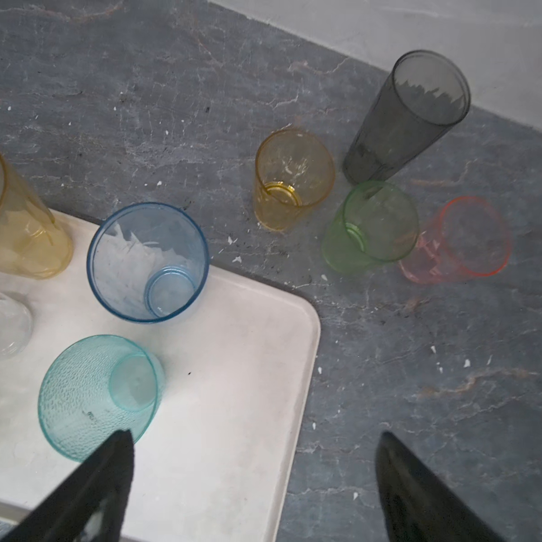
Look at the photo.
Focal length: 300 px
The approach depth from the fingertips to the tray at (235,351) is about 20.9cm.
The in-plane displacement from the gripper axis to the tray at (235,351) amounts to 2.7cm to the left and 14.1cm down.
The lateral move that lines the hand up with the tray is 2.7cm to the left.
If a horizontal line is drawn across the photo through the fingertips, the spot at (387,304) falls above it.
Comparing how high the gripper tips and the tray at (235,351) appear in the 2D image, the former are lower.
